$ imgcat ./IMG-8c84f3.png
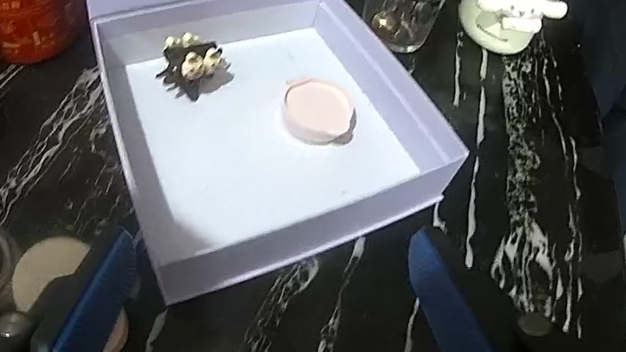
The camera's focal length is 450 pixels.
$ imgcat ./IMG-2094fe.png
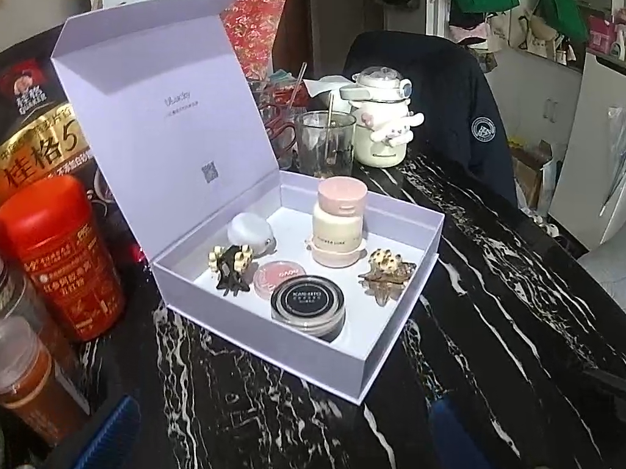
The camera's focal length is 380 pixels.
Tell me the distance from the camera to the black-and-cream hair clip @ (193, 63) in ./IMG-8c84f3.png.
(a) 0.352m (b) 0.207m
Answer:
a
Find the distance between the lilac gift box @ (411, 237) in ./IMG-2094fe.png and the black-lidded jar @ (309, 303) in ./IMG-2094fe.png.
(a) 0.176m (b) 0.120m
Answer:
a
